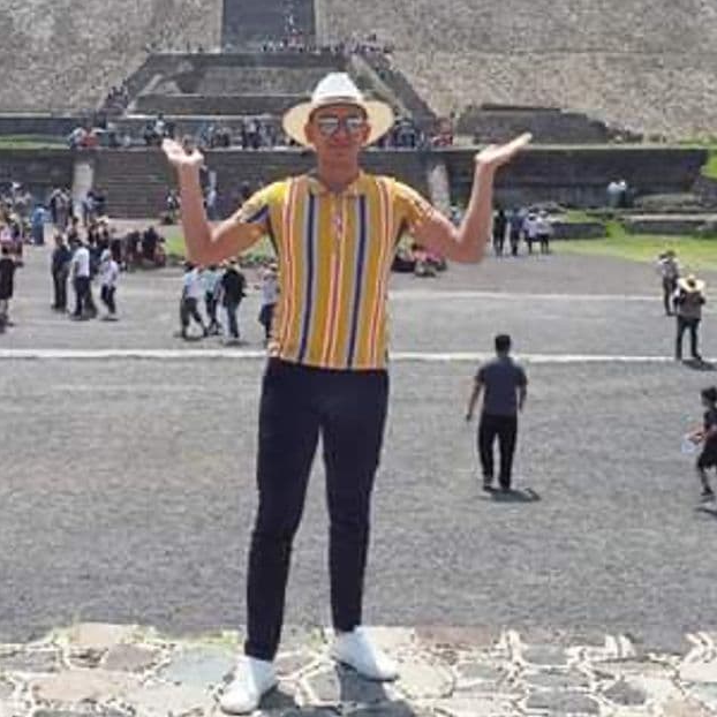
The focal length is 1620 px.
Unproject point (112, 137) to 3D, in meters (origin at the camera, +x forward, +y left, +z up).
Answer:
(38.69, 5.95, 5.33)

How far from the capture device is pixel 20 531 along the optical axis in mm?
8035

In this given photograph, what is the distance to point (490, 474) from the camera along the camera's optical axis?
9749mm

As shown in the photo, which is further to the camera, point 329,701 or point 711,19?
point 711,19

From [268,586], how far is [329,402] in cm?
63

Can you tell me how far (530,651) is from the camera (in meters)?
5.55

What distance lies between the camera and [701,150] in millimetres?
38542

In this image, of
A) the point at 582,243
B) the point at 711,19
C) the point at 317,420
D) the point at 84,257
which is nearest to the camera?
the point at 317,420

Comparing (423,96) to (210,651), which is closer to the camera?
(210,651)

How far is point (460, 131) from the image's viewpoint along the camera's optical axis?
43713mm

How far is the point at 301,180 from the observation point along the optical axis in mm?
4791

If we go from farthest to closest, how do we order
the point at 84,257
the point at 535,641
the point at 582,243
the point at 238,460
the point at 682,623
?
the point at 582,243, the point at 84,257, the point at 238,460, the point at 682,623, the point at 535,641

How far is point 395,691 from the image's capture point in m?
5.10

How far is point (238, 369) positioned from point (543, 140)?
96.7ft

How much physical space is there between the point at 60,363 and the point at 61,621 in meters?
8.04

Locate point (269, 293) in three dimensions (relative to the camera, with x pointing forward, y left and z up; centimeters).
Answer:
(1689, 93, 68)

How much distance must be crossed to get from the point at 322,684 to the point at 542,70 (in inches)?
1950

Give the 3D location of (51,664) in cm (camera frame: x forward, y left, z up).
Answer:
(524, 99, -99)

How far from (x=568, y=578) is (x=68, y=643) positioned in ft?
9.31

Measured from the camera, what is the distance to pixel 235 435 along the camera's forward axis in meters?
11.1

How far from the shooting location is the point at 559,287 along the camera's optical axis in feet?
74.2

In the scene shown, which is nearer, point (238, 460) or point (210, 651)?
point (210, 651)

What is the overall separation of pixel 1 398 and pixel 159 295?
28.1 feet
